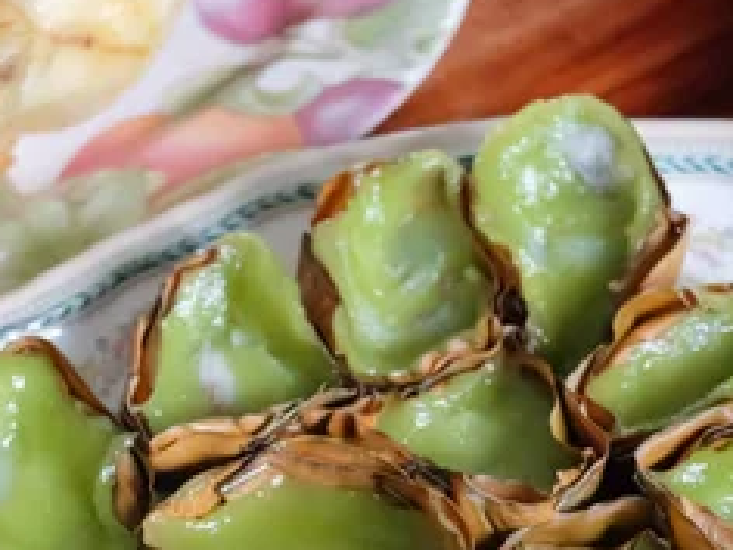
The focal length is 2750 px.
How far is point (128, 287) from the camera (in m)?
0.752
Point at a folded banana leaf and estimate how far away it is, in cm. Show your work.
Position in the image: (312, 523)
Edge pixels: (144, 532), (467, 517)
Size in the image = √((467 - 144)² + (532 - 517)²) = 323 px
True size ≈ 8.0 cm
Depth = focal length × true size / size in the image = 2750 × 8.0 / 323 = 68.1 cm
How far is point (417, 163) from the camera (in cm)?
73.3
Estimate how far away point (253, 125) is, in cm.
80.8
